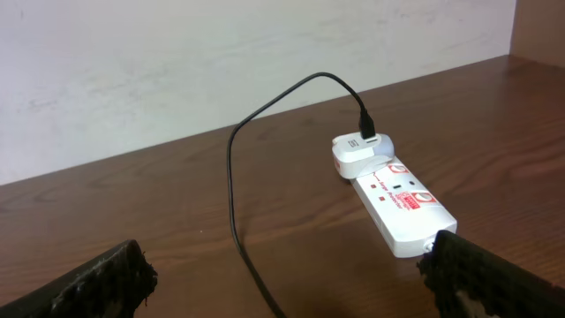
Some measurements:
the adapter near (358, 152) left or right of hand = right
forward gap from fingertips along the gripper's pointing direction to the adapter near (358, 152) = 0.232m
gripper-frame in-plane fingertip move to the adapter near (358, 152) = right: 0.090m and down: 0.061m
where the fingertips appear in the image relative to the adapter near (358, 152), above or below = below
